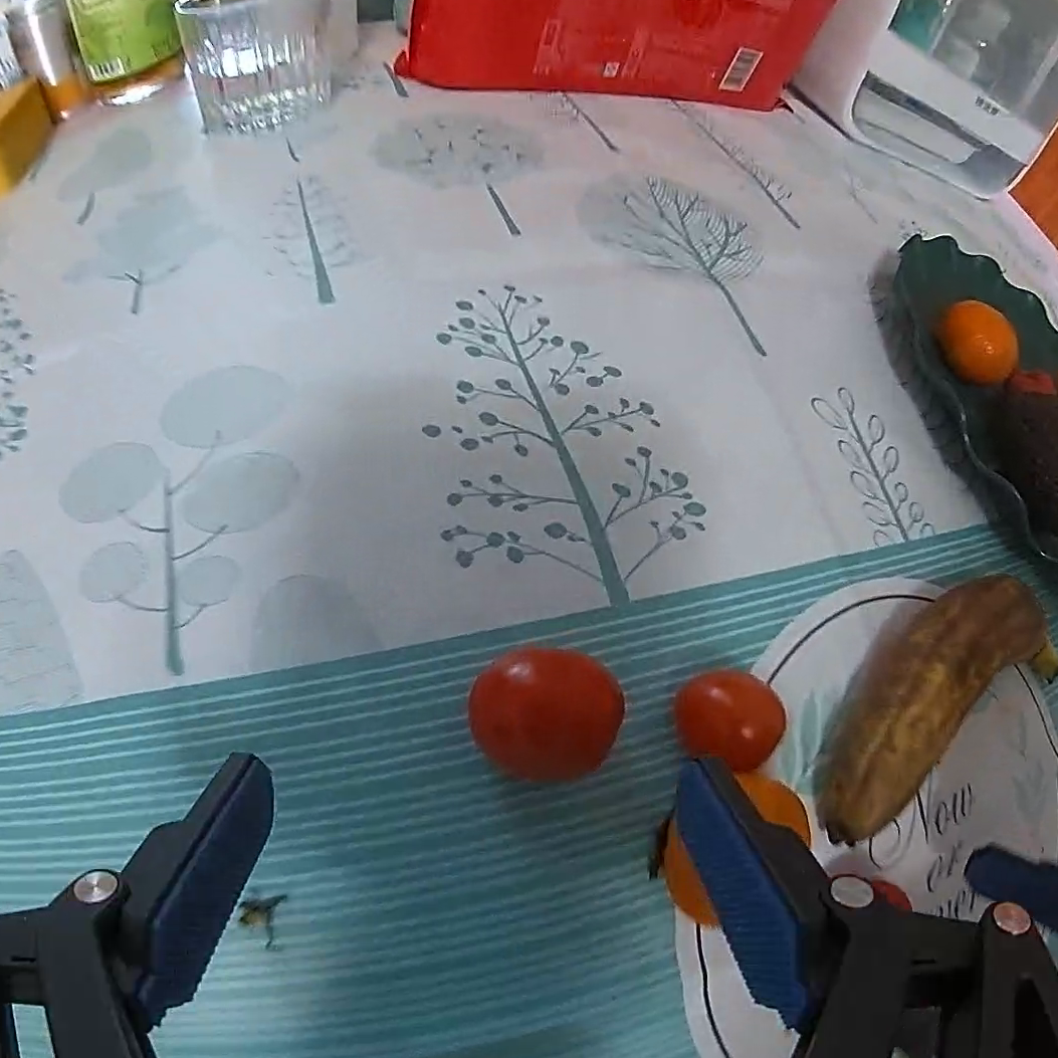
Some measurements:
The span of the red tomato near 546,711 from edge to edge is 3.7 centimeters.
